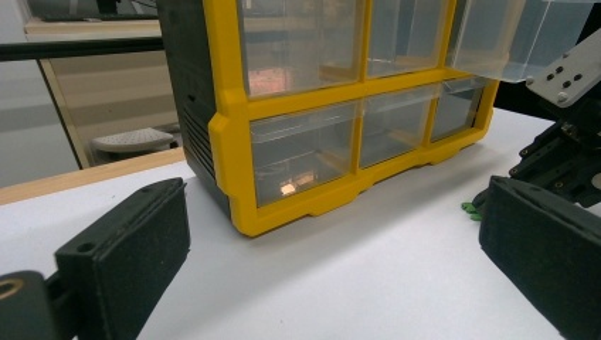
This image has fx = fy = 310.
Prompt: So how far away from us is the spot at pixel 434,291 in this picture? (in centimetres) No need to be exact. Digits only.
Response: 22

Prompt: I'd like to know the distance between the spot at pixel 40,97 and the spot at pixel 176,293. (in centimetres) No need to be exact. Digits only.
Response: 112

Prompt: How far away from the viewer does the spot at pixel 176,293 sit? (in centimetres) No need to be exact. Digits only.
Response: 22

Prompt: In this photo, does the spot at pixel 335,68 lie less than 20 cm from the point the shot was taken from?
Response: nope

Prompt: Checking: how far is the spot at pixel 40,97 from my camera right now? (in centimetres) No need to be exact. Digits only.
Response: 99

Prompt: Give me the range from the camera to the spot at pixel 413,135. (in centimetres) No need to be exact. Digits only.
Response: 37

